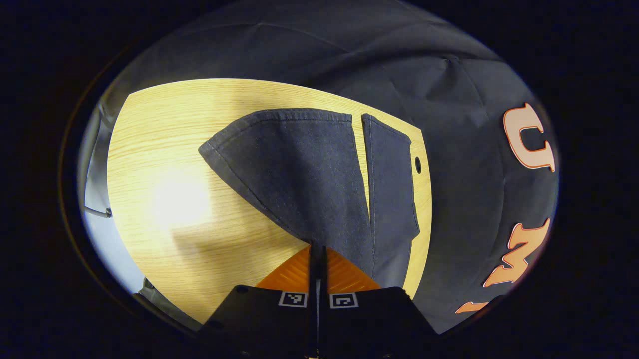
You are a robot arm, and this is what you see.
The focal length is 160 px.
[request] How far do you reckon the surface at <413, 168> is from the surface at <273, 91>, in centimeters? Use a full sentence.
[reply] A straight line from the surface at <413, 168> to the surface at <273, 91> would be 42.5 cm long.
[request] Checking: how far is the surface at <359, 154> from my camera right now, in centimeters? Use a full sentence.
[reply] The picture puts the surface at <359, 154> at a depth of 25.1 cm.
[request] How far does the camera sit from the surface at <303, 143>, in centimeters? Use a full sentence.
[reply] The surface at <303, 143> lies at roughly 18.5 cm from the camera.
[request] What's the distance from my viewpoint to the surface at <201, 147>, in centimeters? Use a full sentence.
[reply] From the look of it, the surface at <201, 147> is 11.9 cm from the camera.
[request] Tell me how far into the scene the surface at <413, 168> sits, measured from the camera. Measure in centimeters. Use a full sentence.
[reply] Looking through the camera, the surface at <413, 168> is about 41.4 cm away.
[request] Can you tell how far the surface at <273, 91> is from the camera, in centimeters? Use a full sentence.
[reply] The camera sees the surface at <273, 91> at a depth of 17.1 cm.
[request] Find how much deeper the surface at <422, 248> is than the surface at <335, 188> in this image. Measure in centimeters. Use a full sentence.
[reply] Along the optical axis, the surface at <422, 248> is offset behind the surface at <335, 188> by 28.6 cm.
